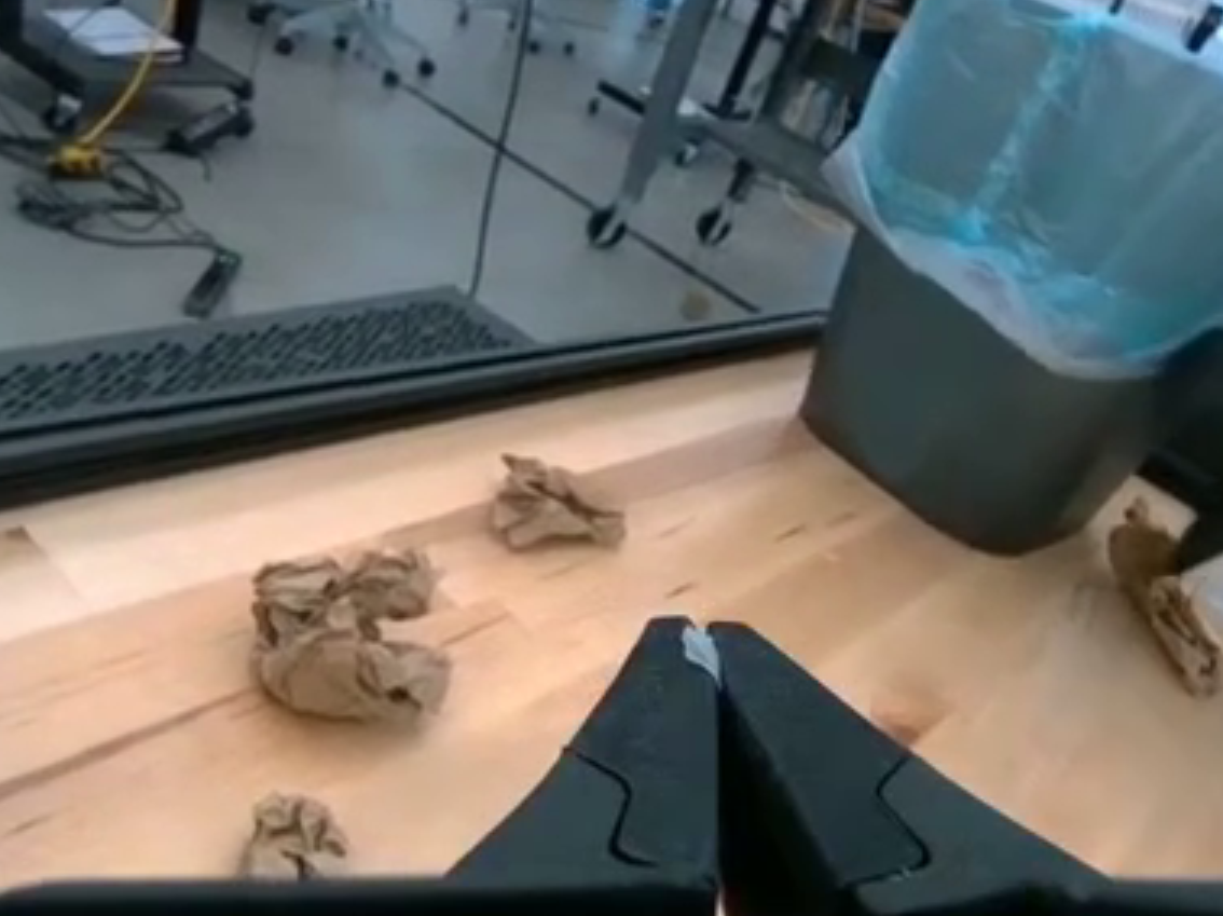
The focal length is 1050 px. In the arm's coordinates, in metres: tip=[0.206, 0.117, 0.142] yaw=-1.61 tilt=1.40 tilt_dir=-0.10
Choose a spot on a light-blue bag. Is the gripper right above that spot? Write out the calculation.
Light-blue bag: pixel (1098, 166)
Going straight down, the gripper lands: below the picture
Gap right in the picture ≈ 0.149 m
Gap up in the picture ≈ 0.285 m
Picture right, in the arm's axes = (cos(yaw), sin(yaw)) = (cos(-1.61), sin(-1.61)) = (-0.039, -0.999)
Picture up, in the arm's axes = (-sin(yaw), cos(yaw)) = (0.999, -0.039)
Move = gap right · picture right + gap up · picture up = 0.149 · (-0.039, -0.999) + 0.285 · (0.999, -0.039) = (0.279, -0.160) m
Target = tip + move = (0.206, 0.117) + (0.279, -0.160) = (0.485, -0.043) m
Distance to move = √(0.279² + (-0.160)²) = 0.322 m
Lined up (within 0.02 m)? 0.322 ≥ 0.02, so no
